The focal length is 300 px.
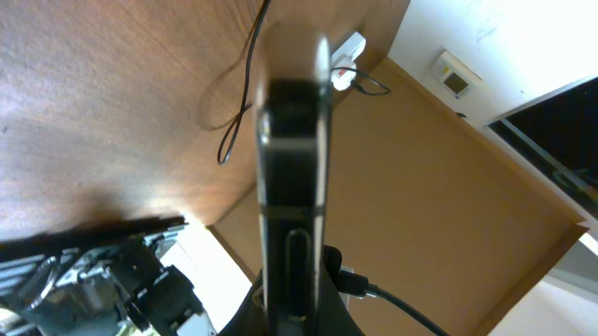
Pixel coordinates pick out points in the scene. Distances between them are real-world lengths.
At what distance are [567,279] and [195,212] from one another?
5.654 feet

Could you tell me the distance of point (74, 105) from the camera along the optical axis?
0.236 meters

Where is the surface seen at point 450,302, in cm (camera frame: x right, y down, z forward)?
(43.8, 39.0, 87.3)

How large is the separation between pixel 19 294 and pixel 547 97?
95.6 centimetres

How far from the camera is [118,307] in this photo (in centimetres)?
47.1

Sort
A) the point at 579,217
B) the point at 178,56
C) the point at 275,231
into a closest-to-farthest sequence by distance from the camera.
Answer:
1. the point at 275,231
2. the point at 178,56
3. the point at 579,217

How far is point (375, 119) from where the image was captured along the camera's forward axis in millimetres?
1005

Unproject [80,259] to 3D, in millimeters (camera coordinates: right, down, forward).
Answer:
(-278, 116, 382)

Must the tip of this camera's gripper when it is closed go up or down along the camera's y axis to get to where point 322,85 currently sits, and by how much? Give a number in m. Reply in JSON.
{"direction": "up", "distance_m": 0.047}

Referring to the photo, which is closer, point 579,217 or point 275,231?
point 275,231

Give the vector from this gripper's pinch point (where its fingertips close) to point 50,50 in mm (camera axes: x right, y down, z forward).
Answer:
(-159, -109, 98)

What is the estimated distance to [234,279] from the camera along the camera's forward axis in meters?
0.968

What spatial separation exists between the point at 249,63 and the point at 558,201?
98.4 centimetres

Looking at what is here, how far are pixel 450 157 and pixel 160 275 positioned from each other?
866 mm

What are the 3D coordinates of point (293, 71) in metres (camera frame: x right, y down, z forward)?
(-0.001, -0.015, 0.048)

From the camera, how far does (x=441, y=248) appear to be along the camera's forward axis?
90.2cm

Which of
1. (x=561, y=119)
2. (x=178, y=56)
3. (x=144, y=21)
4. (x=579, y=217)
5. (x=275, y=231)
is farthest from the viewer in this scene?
(x=579, y=217)

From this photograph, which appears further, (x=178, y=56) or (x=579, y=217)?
(x=579, y=217)

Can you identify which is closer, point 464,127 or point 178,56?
point 178,56

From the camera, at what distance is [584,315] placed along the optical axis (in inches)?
60.32

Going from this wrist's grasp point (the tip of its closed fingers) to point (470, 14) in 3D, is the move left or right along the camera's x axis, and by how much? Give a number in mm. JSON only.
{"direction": "right", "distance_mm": 356}

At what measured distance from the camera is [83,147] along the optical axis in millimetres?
278

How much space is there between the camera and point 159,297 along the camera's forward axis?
1.402ft

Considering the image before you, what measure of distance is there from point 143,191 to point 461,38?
73.4cm

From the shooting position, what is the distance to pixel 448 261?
894mm

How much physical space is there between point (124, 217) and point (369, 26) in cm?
58.3

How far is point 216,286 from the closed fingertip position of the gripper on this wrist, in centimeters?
97.8
